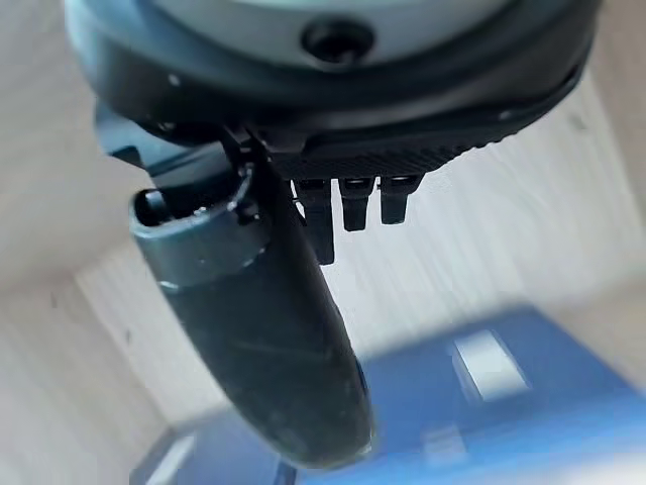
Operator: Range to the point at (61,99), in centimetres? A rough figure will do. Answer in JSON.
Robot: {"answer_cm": 14}
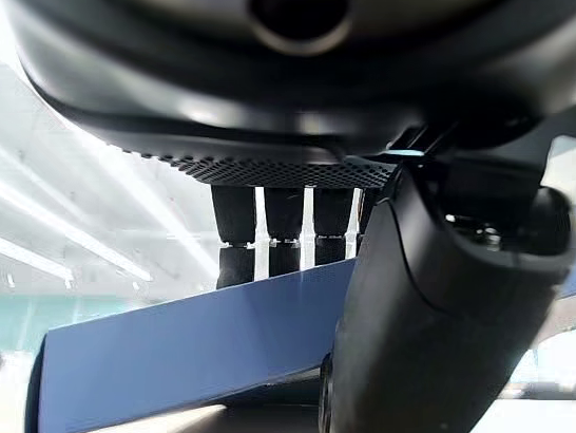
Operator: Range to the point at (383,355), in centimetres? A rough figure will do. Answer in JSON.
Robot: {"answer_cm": 6}
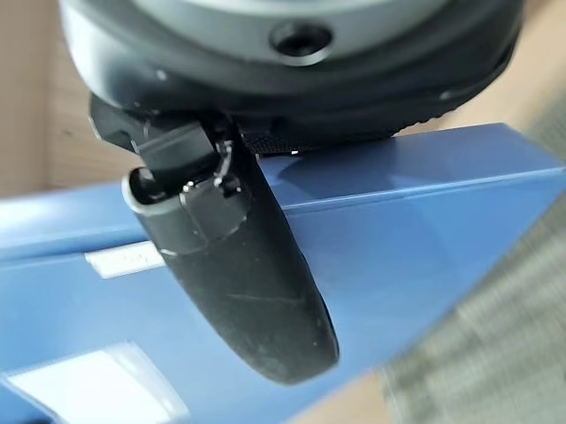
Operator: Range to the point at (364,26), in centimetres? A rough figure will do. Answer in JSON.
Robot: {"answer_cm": 4}
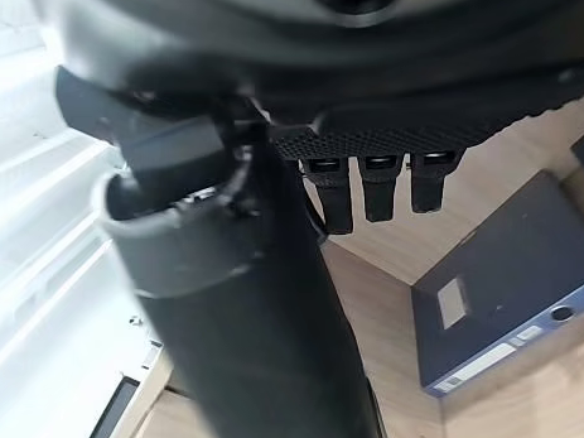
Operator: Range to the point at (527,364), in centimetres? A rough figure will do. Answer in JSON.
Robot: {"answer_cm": 42}
